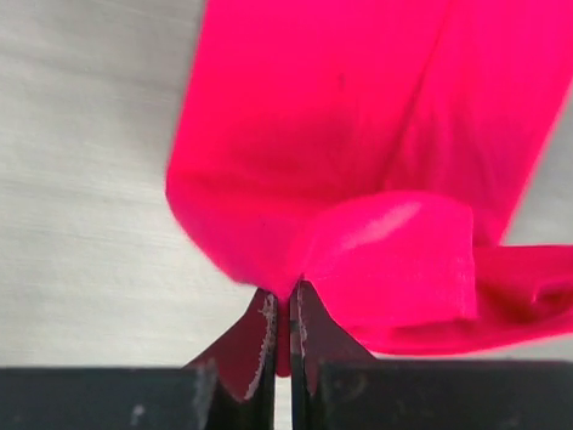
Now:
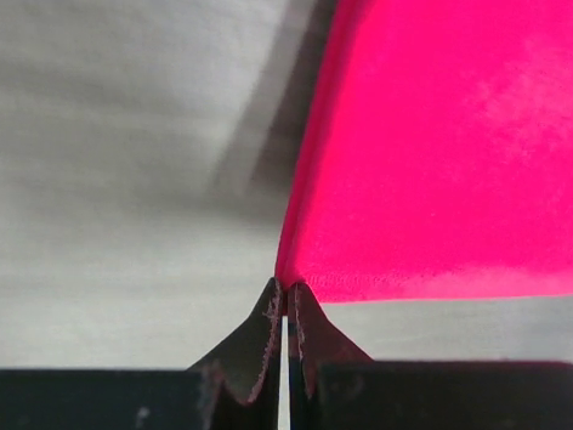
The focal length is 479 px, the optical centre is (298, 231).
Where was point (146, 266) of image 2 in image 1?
[112, 187]
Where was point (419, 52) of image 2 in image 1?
[273, 46]
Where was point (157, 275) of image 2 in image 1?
[120, 194]
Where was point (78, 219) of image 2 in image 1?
[69, 148]
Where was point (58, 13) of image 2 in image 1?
[56, 29]
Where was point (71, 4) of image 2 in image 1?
[62, 24]
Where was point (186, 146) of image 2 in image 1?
[131, 106]
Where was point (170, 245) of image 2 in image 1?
[127, 174]
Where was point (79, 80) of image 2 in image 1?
[68, 65]
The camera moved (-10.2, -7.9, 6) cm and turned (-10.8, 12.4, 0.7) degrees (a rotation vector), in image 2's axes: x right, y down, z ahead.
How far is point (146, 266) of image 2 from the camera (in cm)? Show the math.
Match in image 1: (112, 187)
Lens distortion: small
With the camera's turn undone = (112, 187) rotated by (10.8, -12.4, -0.7) degrees = (-33, 85)
Parallax in y = 85 - 266 = -181 px
Pixels from centre = 85 - 231 = -146 px
Depth = (focal length × move down - pixels from centre × move ahead) / parallax = (479 × (-7.9) - (-146) × 6) / (-181) = (-3784.1 - (-876)) / (-181) = -2908.1 / (-181) = 16.1 cm
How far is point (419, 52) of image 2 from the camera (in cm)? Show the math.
Match in image 1: (273, 46)
Lens distortion: small
With the camera's turn undone = (273, 46) rotated by (10.8, -12.4, -0.7) degrees = (154, -77)
Parallax in x = 154 - 419 = -265 px
Pixels from centre = 154 - 298 = -144 px
Depth = (focal length × move right - pixels from centre × move ahead) / parallax = (479 × (-10.2) - (-144) × 6) / (-265) = (-4885.8 - (-864)) / (-265) = -4021.8 / (-265) = 15.2 cm
